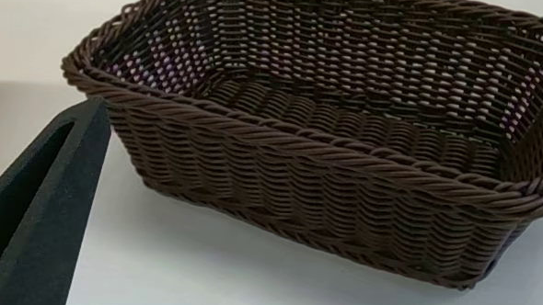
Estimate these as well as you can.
Operator: closer to camera: the spot at (27, 132) or the spot at (209, 289)?
Robot: spot at (209, 289)
Operator: closer to camera: the spot at (30, 3) or the spot at (252, 169)?
Robot: spot at (252, 169)
Operator: closer to camera: the spot at (429, 99) or the spot at (197, 243)?
Robot: spot at (197, 243)
Operator: In this photo, does the spot at (98, 255) lie less than 0.2 metres from the point the shot was taken from? Write 1 for yes and 0 for no.
Robot: 0
